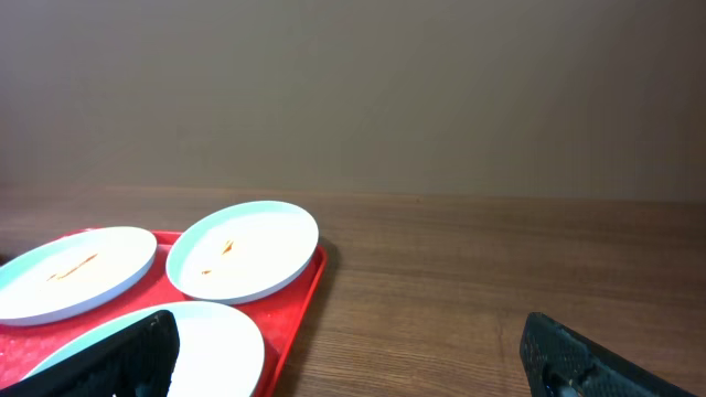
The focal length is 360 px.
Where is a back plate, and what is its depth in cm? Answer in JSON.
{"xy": [243, 250], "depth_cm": 45.2}
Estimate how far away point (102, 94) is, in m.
0.653
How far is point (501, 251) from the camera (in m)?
0.451
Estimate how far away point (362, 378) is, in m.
0.293
